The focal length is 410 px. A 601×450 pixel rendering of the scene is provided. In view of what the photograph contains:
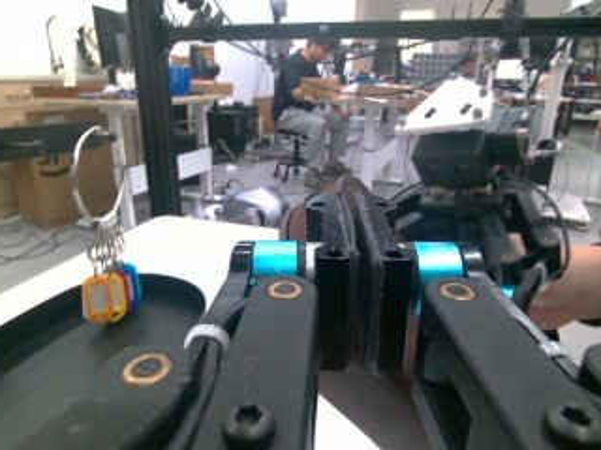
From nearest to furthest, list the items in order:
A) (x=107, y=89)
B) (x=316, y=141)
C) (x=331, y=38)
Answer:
(x=331, y=38)
(x=107, y=89)
(x=316, y=141)

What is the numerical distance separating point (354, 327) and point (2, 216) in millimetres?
2966

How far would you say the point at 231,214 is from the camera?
225.0 cm

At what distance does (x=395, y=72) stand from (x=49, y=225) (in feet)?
8.019

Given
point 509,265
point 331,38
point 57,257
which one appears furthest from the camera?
point 57,257

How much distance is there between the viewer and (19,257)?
2011mm

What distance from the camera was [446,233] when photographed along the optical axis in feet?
0.786

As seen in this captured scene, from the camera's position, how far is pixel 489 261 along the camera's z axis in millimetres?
212

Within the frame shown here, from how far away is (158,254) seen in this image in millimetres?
566

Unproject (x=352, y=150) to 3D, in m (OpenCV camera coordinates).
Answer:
(0.468, -0.666, 3.658)

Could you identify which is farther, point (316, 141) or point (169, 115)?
point (316, 141)

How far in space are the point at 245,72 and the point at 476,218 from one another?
4199 millimetres

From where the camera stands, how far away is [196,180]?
300.3 centimetres

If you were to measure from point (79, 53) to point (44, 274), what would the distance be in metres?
3.197

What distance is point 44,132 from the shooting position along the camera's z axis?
330mm

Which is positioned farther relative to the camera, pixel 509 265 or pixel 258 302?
pixel 509 265

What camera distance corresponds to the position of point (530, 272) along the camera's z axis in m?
0.194

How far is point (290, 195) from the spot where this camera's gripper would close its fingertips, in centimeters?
291.8

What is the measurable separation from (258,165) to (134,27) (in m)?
2.542

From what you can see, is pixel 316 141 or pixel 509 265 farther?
pixel 316 141

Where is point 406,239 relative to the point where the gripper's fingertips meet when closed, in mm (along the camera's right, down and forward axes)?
(52, 1, 135)

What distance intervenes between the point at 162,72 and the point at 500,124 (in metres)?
1.288

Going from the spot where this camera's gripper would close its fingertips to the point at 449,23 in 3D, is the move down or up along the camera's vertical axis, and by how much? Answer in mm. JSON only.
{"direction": "up", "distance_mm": 479}

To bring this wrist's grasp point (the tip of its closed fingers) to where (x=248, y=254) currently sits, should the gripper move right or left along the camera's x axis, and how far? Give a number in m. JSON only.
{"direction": "left", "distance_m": 0.024}

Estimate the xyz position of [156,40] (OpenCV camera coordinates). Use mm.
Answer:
(-443, -572, 1268)

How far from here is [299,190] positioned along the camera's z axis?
3.180m

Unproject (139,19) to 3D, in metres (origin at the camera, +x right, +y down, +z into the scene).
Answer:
(-0.484, -0.622, 1.239)
